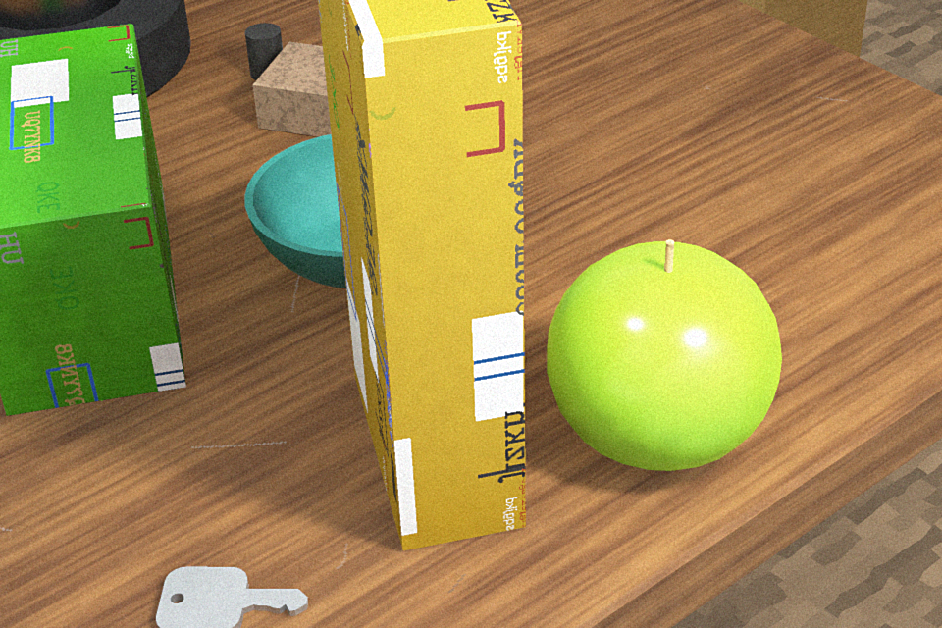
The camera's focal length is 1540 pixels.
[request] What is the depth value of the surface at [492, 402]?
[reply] 43.5 centimeters
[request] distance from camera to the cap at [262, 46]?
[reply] 67.6 centimeters
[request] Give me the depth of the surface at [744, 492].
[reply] 48.0 centimeters
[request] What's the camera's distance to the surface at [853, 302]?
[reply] 55.2 centimeters
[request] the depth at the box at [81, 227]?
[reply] 47.8 centimeters
